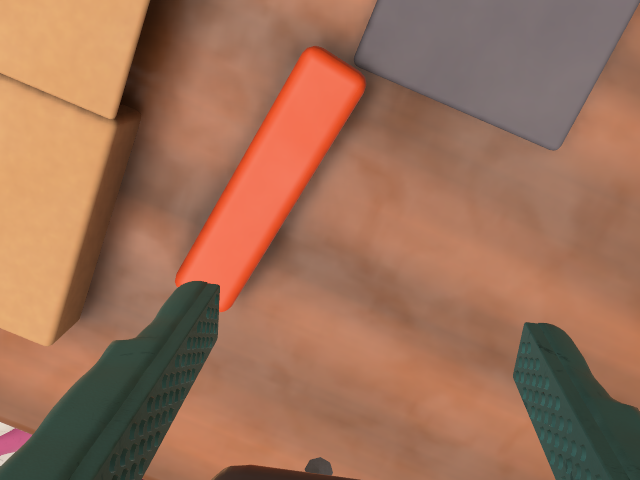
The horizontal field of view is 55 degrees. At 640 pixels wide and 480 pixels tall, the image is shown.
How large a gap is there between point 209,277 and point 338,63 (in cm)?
9.5

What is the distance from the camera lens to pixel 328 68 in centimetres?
21.4

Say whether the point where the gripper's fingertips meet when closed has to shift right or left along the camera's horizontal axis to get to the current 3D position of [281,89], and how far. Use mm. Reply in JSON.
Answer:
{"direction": "left", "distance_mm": 27}

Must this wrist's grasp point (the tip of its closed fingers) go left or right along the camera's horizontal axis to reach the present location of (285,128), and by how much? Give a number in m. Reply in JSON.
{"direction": "left", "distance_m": 0.025}

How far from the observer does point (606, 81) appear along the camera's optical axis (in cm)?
22.3

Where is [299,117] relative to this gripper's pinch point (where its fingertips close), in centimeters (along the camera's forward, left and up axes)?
(5.3, 2.0, 6.8)

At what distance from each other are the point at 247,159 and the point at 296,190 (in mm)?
21

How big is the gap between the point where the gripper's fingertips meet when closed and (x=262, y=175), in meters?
0.09

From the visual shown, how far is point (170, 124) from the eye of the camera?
0.796 ft

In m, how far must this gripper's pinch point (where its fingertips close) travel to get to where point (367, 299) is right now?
0.09

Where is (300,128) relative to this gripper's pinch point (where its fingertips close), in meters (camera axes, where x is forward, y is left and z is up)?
(0.054, 0.020, 0.065)

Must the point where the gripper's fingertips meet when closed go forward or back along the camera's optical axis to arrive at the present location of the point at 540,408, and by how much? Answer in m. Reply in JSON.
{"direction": "back", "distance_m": 0.026}

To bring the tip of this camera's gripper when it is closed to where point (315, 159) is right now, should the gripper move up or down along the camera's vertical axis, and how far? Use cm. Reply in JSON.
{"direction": "up", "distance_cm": 5.4}

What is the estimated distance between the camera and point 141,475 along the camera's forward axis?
115mm

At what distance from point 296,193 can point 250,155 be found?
0.02 metres

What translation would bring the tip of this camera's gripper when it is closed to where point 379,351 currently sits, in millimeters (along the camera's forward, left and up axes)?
(99, -13, -24)

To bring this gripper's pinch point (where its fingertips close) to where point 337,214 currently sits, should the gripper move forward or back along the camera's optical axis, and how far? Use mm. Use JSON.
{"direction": "forward", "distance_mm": 81}

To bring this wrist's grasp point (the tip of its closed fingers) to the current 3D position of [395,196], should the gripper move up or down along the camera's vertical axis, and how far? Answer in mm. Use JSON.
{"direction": "up", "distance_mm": 42}

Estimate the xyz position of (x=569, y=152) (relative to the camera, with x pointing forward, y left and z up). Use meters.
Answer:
(0.232, -0.095, 0.033)

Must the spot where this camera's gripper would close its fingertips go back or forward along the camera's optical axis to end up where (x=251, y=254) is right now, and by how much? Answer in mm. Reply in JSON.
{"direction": "forward", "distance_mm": 71}
